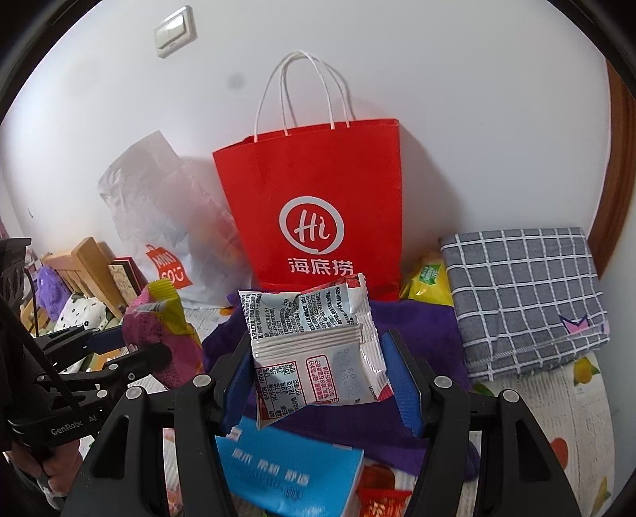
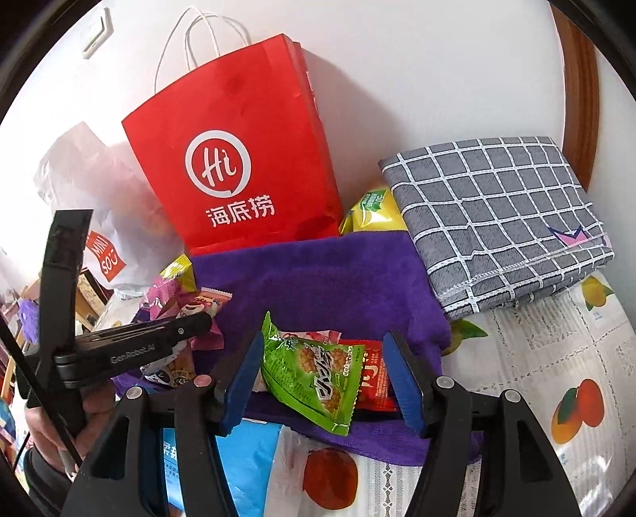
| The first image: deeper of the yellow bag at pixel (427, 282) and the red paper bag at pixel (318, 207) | yellow bag |
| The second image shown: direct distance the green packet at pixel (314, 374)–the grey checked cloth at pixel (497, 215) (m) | 0.27 |
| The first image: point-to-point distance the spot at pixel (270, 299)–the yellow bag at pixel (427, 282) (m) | 0.29 |
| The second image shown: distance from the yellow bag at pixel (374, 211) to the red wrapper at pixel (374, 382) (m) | 0.20 |
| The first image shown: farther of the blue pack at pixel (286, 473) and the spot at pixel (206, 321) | spot at pixel (206, 321) |
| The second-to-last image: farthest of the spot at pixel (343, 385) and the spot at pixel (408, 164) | spot at pixel (408, 164) |
